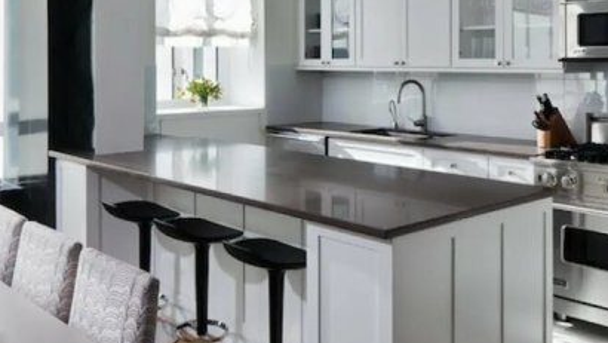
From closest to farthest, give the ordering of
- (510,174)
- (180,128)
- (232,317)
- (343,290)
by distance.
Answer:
(343,290) < (232,317) < (510,174) < (180,128)

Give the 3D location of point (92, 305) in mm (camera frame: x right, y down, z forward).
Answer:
(-528, 333, 1907)

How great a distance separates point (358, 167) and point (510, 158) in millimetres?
1300

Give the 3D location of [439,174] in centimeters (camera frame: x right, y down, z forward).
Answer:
(55, 1, 315)

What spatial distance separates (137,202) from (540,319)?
1828 millimetres

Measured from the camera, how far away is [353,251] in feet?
7.73

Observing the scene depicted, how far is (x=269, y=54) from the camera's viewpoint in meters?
5.65

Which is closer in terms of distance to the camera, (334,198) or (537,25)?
(334,198)

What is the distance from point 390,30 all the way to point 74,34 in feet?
7.17

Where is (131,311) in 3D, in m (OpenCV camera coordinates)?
(-0.40, 0.32, 1.77)

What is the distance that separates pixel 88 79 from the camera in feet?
12.9

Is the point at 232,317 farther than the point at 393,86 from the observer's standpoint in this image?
No

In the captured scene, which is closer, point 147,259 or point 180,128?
point 147,259

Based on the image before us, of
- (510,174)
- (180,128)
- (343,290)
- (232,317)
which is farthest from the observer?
(180,128)

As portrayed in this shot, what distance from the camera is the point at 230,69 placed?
230 inches

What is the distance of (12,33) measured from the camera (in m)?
4.05

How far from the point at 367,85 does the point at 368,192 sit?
3.08m

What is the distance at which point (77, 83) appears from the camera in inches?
156

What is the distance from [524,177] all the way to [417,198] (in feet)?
5.91

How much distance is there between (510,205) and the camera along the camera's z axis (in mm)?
2635

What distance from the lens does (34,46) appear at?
13.1 ft

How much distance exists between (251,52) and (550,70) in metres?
2.23

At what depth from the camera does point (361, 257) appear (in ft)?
7.67
